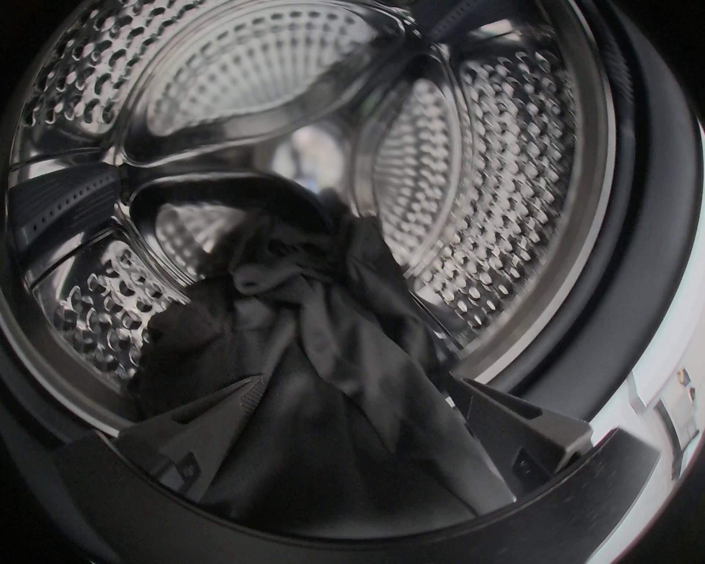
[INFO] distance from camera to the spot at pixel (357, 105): 0.155 meters
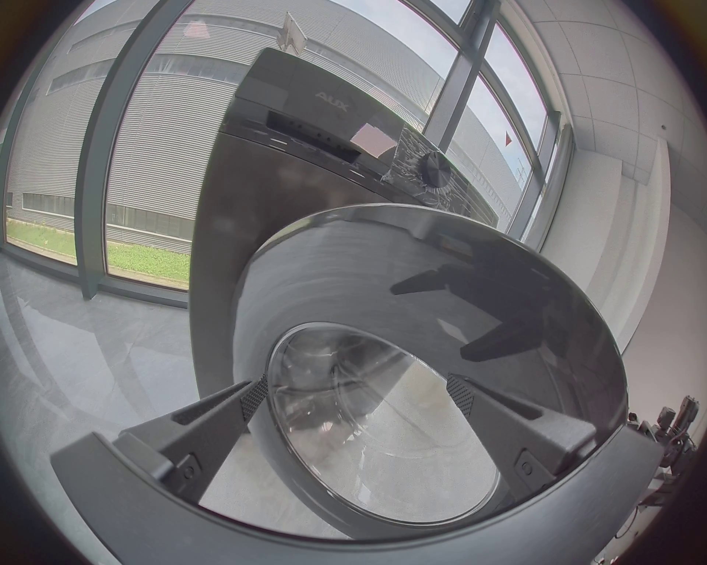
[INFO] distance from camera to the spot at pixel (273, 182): 0.199 meters
